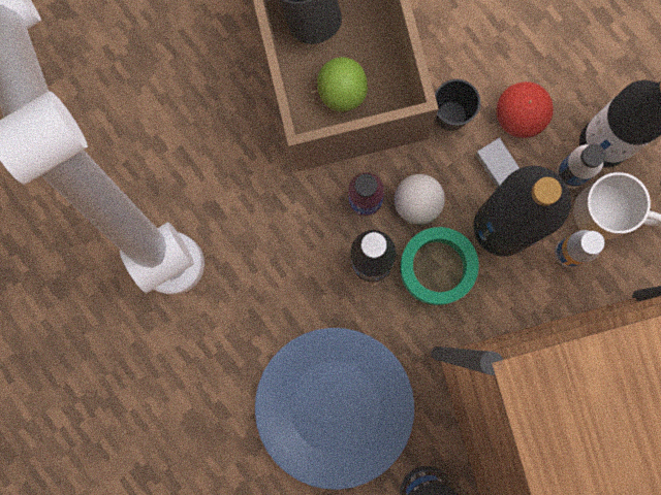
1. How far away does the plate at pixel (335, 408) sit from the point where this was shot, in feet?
4.1
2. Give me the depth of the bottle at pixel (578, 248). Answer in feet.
3.8
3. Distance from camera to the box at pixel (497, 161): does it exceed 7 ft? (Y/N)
N
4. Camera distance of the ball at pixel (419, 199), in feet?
4.0
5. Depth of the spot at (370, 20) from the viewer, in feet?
4.3
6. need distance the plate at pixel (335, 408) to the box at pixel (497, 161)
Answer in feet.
1.4
